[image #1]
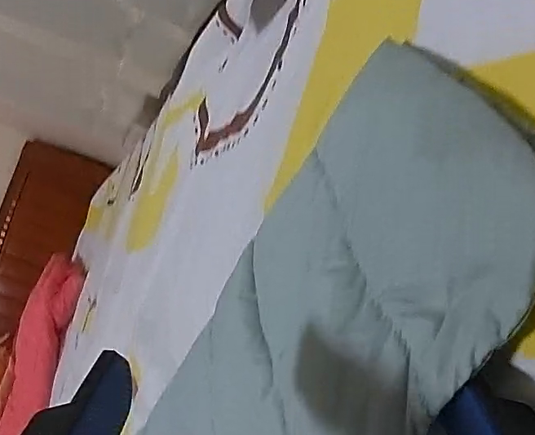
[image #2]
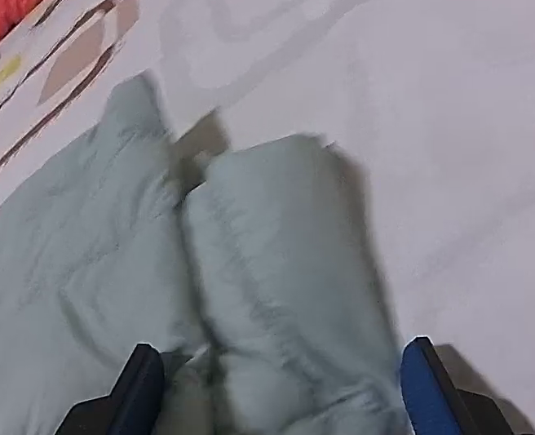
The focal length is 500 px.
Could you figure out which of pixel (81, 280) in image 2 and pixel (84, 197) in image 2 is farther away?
pixel (84, 197) in image 2
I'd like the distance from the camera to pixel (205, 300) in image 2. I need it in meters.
0.137 metres
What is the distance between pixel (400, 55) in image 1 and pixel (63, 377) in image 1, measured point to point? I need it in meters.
1.076 metres
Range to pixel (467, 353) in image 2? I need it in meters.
0.106 metres
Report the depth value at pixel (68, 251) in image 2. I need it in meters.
0.180 metres
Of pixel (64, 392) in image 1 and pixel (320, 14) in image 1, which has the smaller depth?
pixel (320, 14) in image 1
